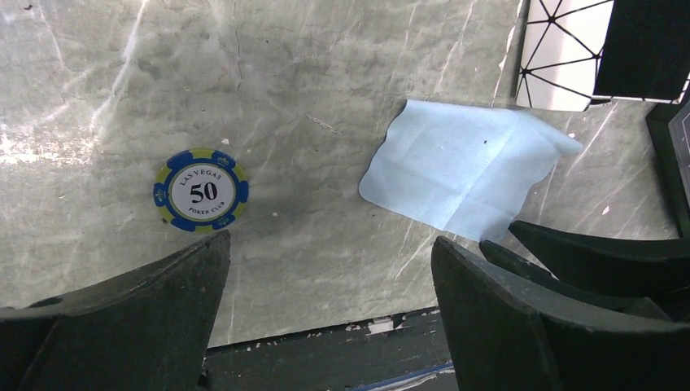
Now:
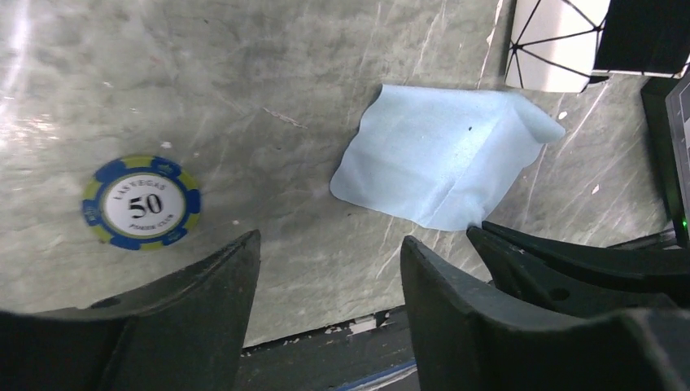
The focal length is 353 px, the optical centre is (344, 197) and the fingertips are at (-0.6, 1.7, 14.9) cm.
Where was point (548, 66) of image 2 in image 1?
[553, 87]
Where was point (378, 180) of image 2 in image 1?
[400, 185]
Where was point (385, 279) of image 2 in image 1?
[403, 282]
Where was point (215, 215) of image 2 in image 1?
[259, 206]
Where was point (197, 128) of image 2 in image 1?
[251, 128]
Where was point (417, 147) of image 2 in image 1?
[436, 157]
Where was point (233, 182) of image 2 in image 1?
[277, 178]
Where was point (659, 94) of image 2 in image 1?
[663, 120]
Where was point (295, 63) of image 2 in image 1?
[335, 78]
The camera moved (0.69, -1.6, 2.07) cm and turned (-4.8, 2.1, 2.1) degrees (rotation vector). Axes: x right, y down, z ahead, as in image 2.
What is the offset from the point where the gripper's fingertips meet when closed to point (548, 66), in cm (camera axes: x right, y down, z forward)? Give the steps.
Match in image 1: (553, 87)
Lens distortion: small
Without the rotation = (553, 87) rotated by (4.8, -2.1, -2.1) degrees = (537, 49)
Disparity in y = 49 - 66 = -17 px
Pixels from centre = 49 - 197 = -148 px
Depth = (focal length * move down - pixels from centre * move ahead) / disparity = (353 * (-1.6) - (-148) * 2.07) / (-17) = (-564.8 - (-306.36)) / (-17) = -258.44 / (-17) = 15.2 cm
Right of the camera = (x - centre x) * depth / focal length = (548 - 344) * 15.2 / 353 = 8.8 cm
Down from the camera = (y - centre y) * depth / focal length = (66 - 197) * 15.2 / 353 = -5.6 cm
Offset = (right, down, depth) - fingertips = (8.8, -5.6, 15.2) - (-0.6, 1.7, 14.9) = (9.4, -7.3, 0.3) cm
Would closing now pinch that exact spot? no
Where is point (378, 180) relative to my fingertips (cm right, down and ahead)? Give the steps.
Match in image 1: (400, 185)
Lens distortion: small
Without the rotation = (400, 185) rotated by (4.8, -2.1, -2.1) degrees = (386, 154)
Disparity in y = 154 - 180 = -26 px
Pixels from centre = 154 - 197 = -43 px
Depth = (focal length * move down - pixels from centre * move ahead) / disparity = (353 * (-1.6) - (-43) * 2.07) / (-26) = (-564.8 - (-89.01)) / (-26) = -475.79 / (-26) = 18.3 cm
Right of the camera = (x - centre x) * depth / focal length = (378 - 344) * 18.3 / 353 = 1.8 cm
Down from the camera = (y - centre y) * depth / focal length = (180 - 197) * 18.3 / 353 = -0.9 cm
Offset = (right, down, depth) - fingertips = (1.8, -0.9, 18.3) - (-0.6, 1.7, 14.9) = (2.4, -2.6, 3.4) cm
Would closing now pinch that exact spot? no
